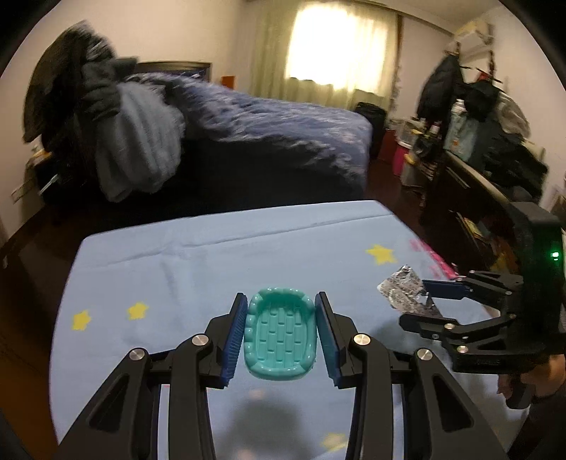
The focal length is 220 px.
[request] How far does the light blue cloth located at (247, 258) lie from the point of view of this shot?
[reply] 261 millimetres
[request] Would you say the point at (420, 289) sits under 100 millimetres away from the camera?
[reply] no
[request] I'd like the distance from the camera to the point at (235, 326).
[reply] 93 millimetres
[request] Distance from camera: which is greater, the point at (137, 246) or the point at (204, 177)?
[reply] the point at (204, 177)
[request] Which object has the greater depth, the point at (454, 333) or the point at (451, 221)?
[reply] the point at (451, 221)
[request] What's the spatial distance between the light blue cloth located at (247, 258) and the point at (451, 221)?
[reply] 1219 millimetres
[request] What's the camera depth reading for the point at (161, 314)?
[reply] 185 millimetres
